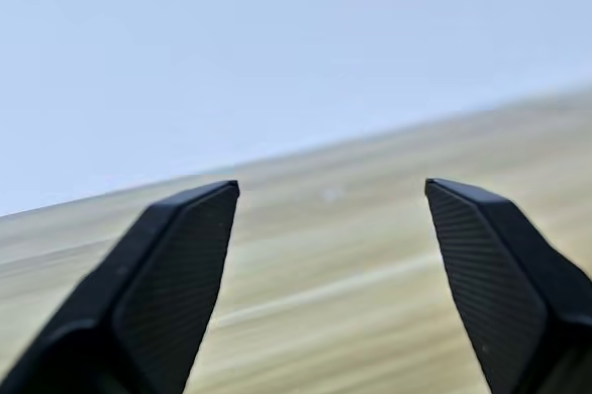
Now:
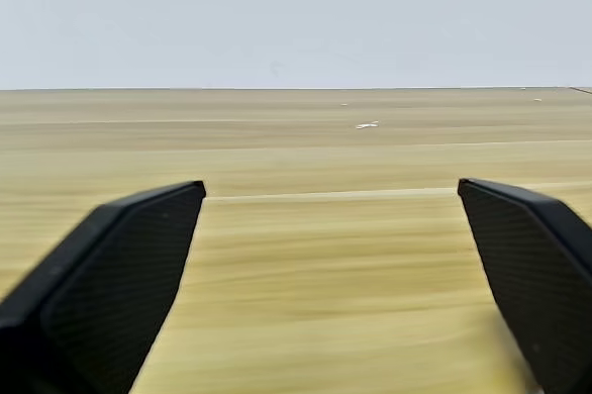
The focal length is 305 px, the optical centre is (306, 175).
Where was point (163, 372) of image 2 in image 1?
out of view
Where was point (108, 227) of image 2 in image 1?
on the gripper
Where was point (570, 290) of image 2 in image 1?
on the gripper
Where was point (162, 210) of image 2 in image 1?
on the gripper
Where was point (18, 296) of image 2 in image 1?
on the gripper
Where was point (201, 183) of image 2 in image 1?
on the gripper
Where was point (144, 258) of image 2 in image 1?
on the gripper
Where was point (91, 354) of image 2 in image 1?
on the gripper
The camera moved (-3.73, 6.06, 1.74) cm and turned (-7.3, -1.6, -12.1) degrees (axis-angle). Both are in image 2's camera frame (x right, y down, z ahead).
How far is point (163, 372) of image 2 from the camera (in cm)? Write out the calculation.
In image 1: out of view, so can't triangulate
Depth ≈ 14.2 cm
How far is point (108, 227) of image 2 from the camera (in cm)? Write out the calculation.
In image 1: it moves with the camera, so can't triangulate
Depth ≈ 6.1 cm
